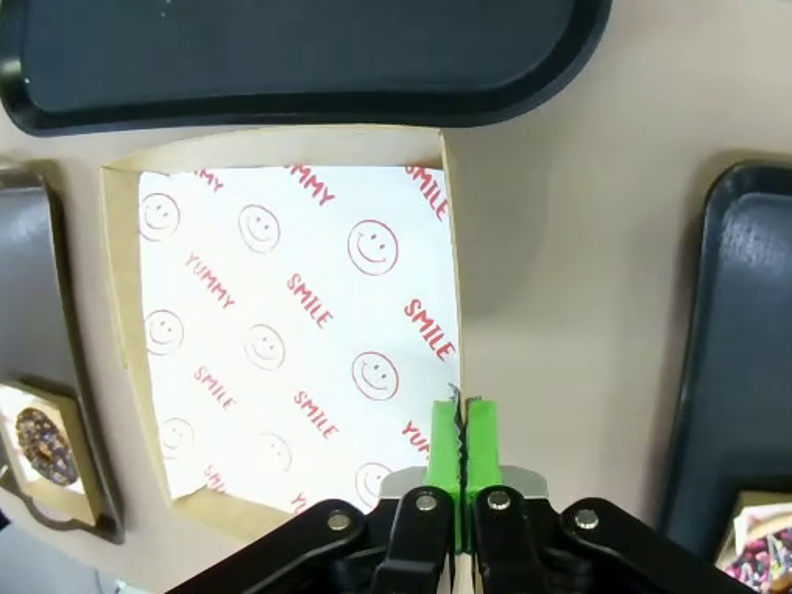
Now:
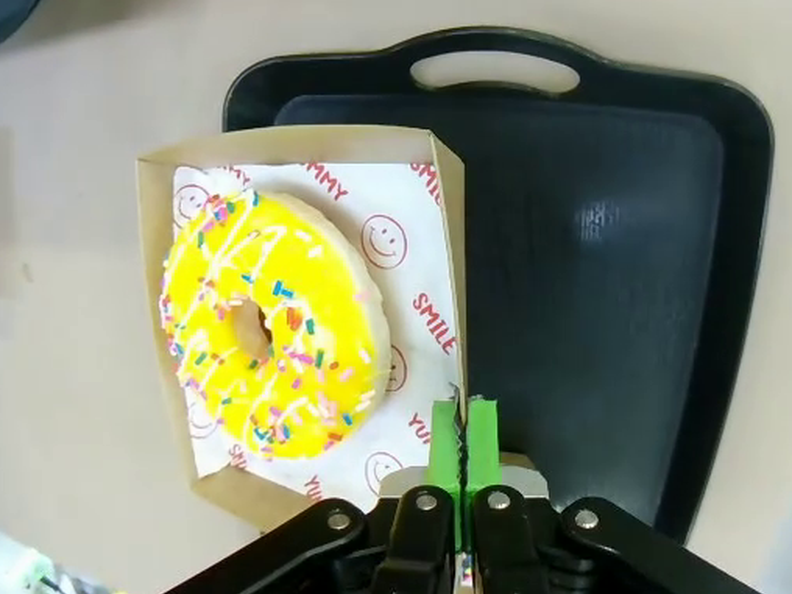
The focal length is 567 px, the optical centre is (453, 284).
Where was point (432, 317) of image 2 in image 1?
moved
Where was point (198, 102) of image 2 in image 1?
[633, 184]
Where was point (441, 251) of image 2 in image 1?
moved
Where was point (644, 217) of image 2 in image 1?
out of view
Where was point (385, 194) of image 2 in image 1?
moved
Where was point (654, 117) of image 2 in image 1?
out of view
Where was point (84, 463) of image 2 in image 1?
hidden
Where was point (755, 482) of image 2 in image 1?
out of view
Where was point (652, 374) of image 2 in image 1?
out of view
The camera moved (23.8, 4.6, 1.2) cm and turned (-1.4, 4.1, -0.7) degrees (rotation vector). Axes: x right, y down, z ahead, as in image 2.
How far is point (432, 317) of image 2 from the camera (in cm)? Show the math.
Same point in image 1: it moved, so can't triangulate
Depth ~ 15.8 cm
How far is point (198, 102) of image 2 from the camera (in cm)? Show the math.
Same point in image 1: (633, 184)
Lens distortion: too large to triangulate
Depth ~ 30.9 cm
